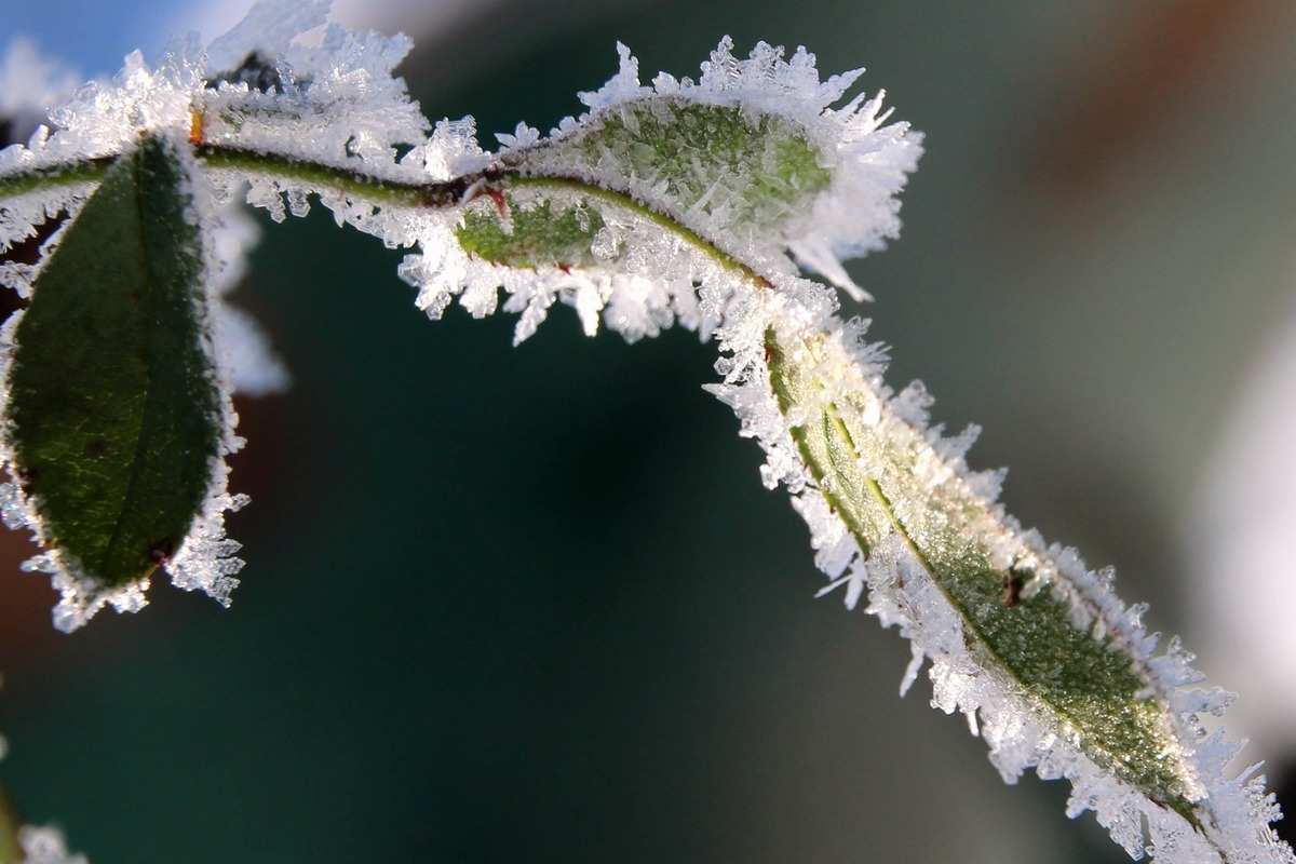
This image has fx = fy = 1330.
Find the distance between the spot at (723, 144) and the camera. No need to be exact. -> Approximately 0.06 m.
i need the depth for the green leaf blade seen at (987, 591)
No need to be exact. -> Approximately 0.05 m.
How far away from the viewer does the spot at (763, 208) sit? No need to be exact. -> Approximately 0.06 m.
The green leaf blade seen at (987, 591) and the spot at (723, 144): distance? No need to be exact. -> Approximately 0.02 m.
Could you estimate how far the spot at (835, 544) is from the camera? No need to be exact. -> Approximately 0.05 m.
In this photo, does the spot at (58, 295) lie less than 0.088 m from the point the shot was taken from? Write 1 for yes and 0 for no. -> 1
